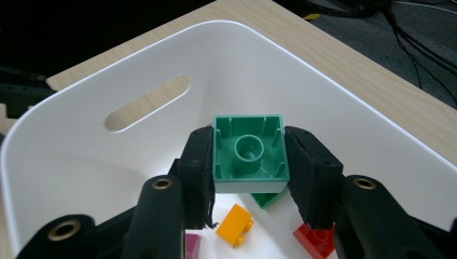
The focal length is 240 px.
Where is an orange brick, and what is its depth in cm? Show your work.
Position in the image: (235, 223)
Opposite edges: (225, 240), (246, 211)
Span in the image = √((246 - 225)² + (240 - 211)²) = 36 px
Physical span ≈ 3.1 cm
Depth = focal length · physical span / span in the image = 240 · 3.1 / 36 = 20.7 cm
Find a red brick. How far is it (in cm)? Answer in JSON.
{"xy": [315, 239], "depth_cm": 20.5}
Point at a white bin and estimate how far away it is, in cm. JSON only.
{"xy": [66, 157], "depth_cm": 17.3}
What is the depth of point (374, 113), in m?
0.13
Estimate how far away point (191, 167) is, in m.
0.07
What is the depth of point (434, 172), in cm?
12.2
